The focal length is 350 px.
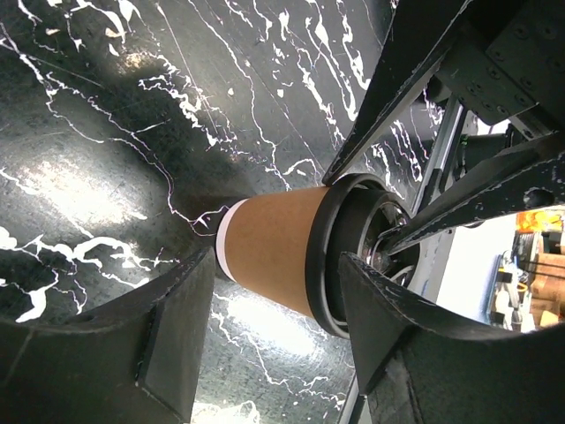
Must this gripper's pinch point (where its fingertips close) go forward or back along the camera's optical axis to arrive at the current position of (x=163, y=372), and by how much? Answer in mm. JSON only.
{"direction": "back", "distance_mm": 65}

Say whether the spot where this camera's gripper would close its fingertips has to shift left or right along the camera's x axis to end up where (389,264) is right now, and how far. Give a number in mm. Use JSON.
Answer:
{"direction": "right", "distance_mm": 60}

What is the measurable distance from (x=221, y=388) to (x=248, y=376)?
0.025 m

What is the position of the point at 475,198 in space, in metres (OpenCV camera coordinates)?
(0.075, -0.007, 0.134)

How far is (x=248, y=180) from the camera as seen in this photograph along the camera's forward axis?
24.5 centimetres

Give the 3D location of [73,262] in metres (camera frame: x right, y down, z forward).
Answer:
(-0.102, 0.023, 0.166)

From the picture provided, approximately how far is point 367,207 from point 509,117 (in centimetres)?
8.0

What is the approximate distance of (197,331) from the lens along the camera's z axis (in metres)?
0.117

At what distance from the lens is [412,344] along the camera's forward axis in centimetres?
7.0

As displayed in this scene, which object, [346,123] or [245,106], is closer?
[245,106]

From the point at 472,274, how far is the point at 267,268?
0.618 meters

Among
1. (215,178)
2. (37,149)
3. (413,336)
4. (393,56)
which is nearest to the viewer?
(413,336)

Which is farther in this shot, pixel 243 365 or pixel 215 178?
pixel 243 365

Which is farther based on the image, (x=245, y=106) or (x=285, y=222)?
(x=245, y=106)

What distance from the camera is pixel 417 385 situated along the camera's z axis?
6.7 centimetres

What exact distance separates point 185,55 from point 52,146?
0.093 metres

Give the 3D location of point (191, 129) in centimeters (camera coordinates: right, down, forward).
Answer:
(-5.7, -5.2, 21.0)

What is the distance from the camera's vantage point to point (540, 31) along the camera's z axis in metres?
0.099

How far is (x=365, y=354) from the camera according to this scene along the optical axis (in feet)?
0.349

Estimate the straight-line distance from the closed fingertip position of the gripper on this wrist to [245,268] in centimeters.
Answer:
5.6

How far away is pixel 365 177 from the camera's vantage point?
177 mm

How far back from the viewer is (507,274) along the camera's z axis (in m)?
0.869

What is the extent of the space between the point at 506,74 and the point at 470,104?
0.140 feet

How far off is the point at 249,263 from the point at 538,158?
0.141 meters

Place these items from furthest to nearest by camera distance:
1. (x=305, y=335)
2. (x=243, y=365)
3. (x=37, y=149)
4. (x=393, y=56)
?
1. (x=305, y=335)
2. (x=243, y=365)
3. (x=37, y=149)
4. (x=393, y=56)

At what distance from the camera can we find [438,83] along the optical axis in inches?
17.83

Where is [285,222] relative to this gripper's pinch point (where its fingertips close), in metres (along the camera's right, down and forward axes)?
(0.003, -0.016, 0.030)
